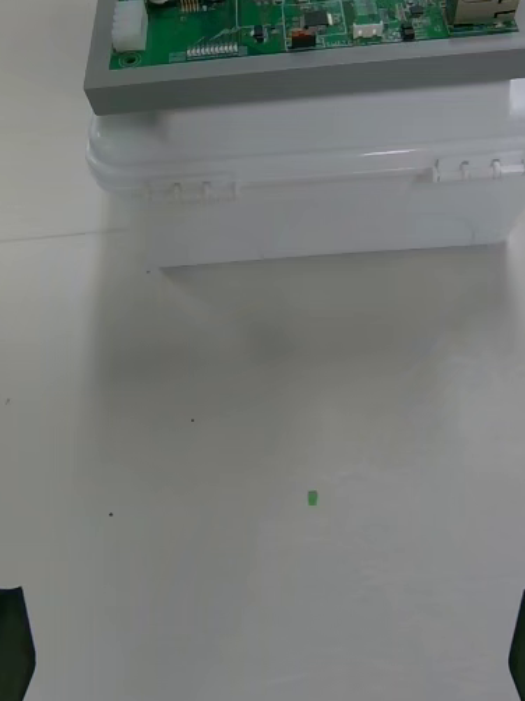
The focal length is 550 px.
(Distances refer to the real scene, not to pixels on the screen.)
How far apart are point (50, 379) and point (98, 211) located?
5.19 inches

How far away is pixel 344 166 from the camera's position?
0.275 m

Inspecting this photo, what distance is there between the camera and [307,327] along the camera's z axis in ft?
1.140

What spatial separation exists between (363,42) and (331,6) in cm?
2.8

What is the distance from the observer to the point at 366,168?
0.276 m

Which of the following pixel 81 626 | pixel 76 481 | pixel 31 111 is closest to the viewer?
pixel 81 626

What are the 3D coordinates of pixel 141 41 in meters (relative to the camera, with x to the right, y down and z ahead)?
(-0.052, -0.132, 0.232)

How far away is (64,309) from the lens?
36.7 centimetres

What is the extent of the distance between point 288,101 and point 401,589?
0.802 ft

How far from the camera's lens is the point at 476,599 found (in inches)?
10.83

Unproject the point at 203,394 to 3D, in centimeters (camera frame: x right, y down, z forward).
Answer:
(-3.6, 2.6, 33.4)

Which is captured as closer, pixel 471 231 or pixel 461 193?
pixel 461 193

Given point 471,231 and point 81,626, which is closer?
point 81,626

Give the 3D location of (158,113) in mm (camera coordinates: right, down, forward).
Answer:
(-48, -109, 251)

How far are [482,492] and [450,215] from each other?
0.525 feet

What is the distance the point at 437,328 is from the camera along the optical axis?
340mm

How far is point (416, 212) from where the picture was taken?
317 millimetres

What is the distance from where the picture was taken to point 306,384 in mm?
332

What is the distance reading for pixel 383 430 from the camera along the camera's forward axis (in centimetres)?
31.6

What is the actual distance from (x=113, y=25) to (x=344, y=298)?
19.9 cm

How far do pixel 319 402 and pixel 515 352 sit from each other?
124 mm

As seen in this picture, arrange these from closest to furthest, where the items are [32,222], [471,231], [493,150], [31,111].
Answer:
[493,150]
[471,231]
[32,222]
[31,111]

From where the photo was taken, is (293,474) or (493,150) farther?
(293,474)
